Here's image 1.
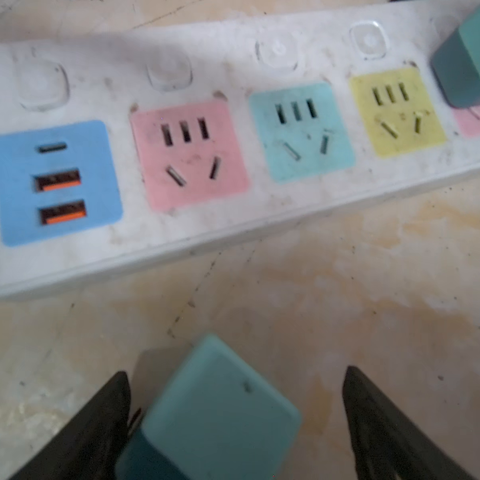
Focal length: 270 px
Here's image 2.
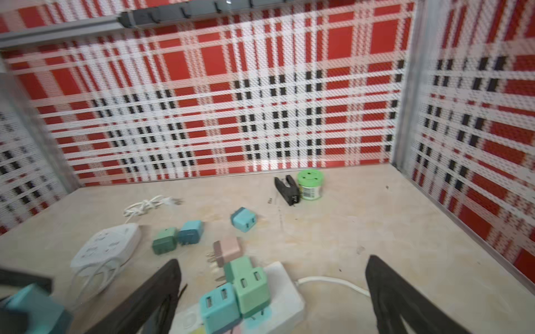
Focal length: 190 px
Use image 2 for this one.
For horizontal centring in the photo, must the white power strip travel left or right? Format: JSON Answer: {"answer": "right"}
